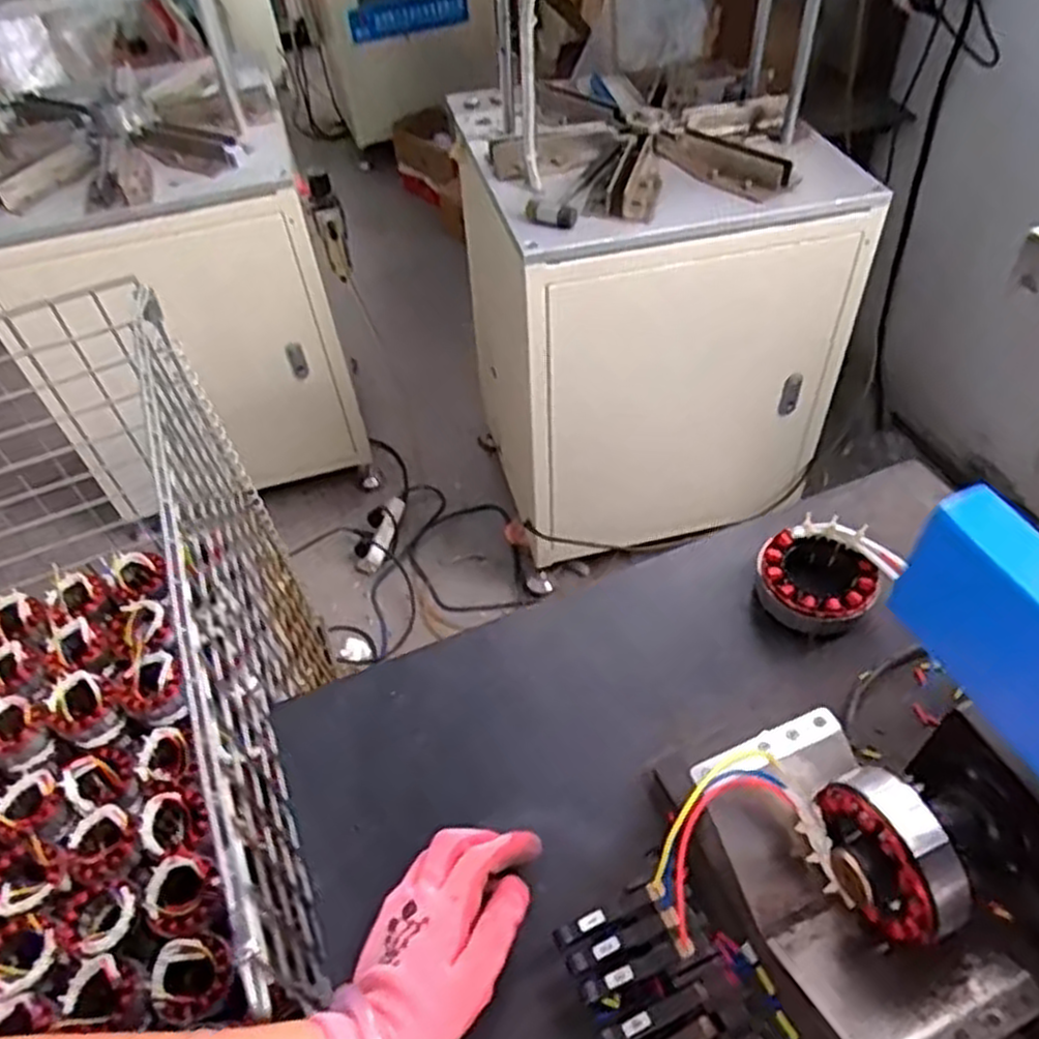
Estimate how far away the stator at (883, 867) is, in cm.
43.4
